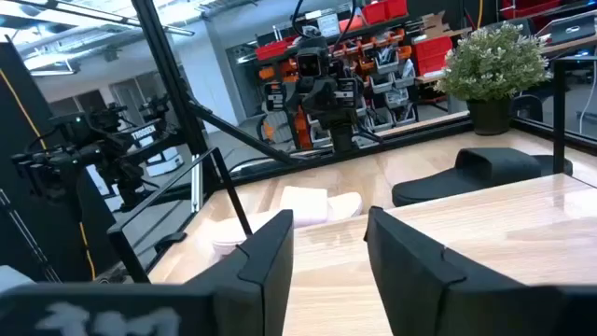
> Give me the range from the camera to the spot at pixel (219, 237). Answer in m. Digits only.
0.522
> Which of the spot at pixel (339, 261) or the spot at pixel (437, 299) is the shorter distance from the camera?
spot at pixel (437, 299)
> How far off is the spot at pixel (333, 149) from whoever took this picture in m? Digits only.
0.773
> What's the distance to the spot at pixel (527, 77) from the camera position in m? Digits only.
0.556
